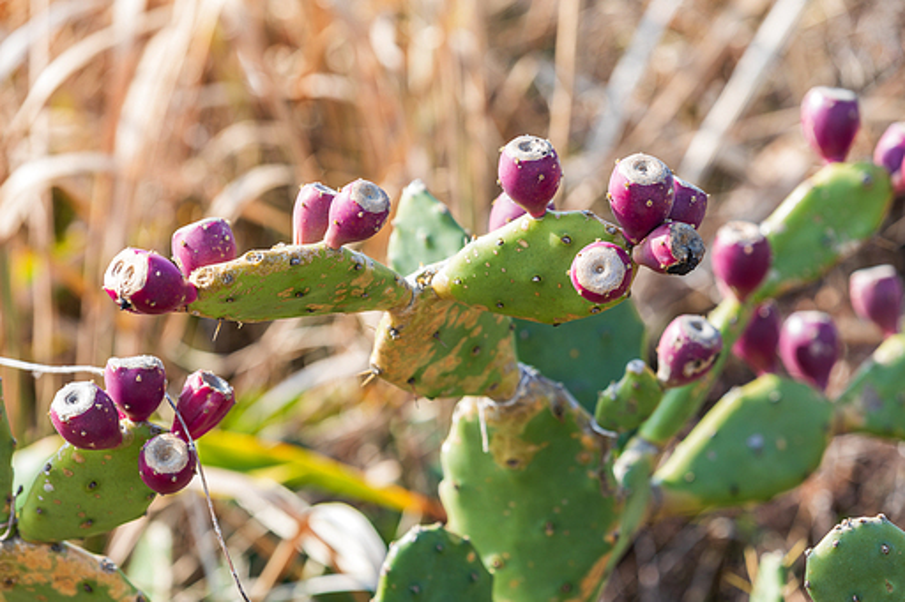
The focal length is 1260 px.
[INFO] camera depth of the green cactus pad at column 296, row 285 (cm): 57
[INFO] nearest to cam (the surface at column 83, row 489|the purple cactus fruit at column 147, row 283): purple cactus fruit at column 147, row 283
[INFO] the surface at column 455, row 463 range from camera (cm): 79
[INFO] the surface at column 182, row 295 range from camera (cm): 54
